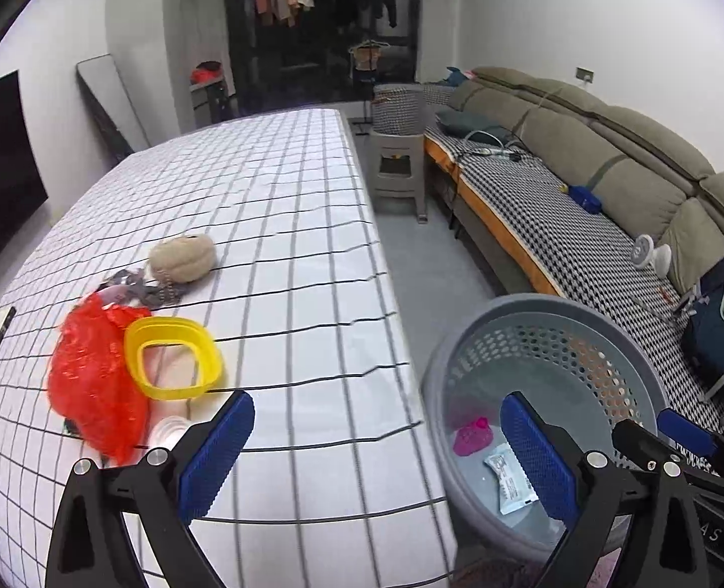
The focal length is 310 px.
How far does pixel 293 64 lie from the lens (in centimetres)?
273.9

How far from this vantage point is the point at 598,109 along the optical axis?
1.04 meters

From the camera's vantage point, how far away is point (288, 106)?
3.12m

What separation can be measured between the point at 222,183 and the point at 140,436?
1.389ft

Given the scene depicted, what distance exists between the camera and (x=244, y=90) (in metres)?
2.85

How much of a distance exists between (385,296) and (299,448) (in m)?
0.14

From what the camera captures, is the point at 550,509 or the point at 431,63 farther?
the point at 431,63

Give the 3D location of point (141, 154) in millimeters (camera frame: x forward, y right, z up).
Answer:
(798, -784, 499)

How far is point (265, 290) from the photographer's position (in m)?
0.27

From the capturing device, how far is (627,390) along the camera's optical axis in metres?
0.23

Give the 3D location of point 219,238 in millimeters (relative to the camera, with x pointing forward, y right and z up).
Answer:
(334, -169, 66)

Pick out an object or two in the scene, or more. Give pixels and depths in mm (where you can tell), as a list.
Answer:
- table (288,252): 304 mm
- small white fan (652,257)

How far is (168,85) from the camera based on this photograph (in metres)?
1.51

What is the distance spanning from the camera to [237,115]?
114.33 inches

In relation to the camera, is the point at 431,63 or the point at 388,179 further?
the point at 431,63

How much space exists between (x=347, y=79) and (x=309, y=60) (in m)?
0.51

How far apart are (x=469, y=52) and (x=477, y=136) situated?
86.33 inches

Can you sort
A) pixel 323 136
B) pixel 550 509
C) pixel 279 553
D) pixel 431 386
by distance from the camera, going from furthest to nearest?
pixel 323 136
pixel 431 386
pixel 279 553
pixel 550 509
